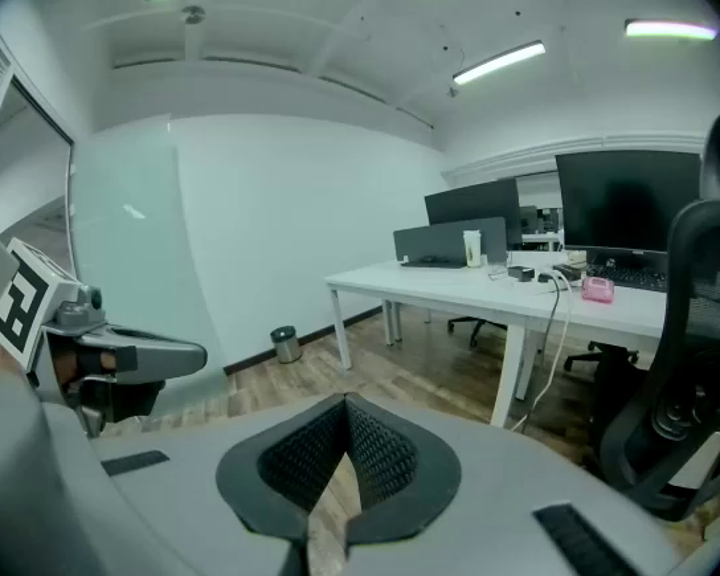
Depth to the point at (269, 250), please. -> Approx. 181.6 centimetres
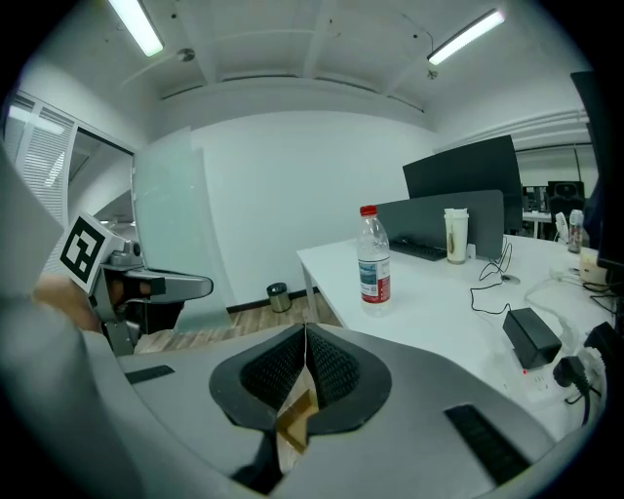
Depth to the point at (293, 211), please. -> Approx. 177.4 centimetres
